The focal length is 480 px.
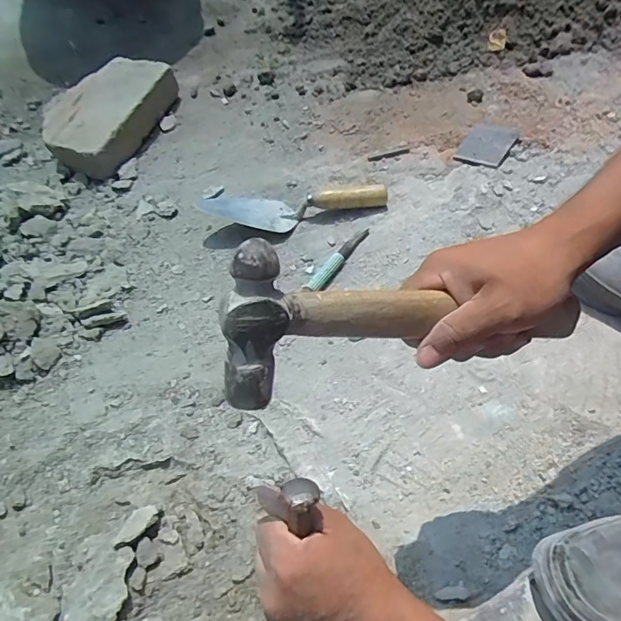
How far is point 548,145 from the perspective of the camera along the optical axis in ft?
2.851

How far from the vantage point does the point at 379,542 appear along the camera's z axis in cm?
47.6

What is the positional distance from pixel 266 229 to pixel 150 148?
0.409 metres

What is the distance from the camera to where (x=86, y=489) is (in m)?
0.559

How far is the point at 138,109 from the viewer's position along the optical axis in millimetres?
976

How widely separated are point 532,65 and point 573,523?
985mm

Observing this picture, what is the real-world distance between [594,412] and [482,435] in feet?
0.417

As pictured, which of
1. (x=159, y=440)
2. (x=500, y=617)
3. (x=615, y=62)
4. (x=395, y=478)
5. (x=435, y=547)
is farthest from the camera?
(x=615, y=62)

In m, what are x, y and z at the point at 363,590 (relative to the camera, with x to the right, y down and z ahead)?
(0.033, 0.177, 0.300)

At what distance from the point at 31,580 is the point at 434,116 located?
100.2 centimetres

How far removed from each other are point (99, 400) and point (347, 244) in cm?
41.7

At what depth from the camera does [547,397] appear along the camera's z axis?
0.553 meters

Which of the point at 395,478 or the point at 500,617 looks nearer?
the point at 500,617

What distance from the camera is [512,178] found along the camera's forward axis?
0.809 meters

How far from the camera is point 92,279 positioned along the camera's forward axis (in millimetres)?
770

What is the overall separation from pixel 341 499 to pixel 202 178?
66.4 cm

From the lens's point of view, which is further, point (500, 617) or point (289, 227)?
point (289, 227)

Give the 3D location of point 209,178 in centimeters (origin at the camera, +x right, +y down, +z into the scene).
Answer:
(-19.6, -25.5, 92.1)

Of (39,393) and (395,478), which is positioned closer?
(395,478)

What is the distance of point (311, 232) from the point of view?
0.783 metres

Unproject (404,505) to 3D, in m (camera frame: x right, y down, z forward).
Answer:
(0.099, 0.205, 0.501)

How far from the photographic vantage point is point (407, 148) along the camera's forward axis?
917 millimetres

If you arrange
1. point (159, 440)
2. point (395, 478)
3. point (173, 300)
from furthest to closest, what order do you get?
point (173, 300), point (159, 440), point (395, 478)
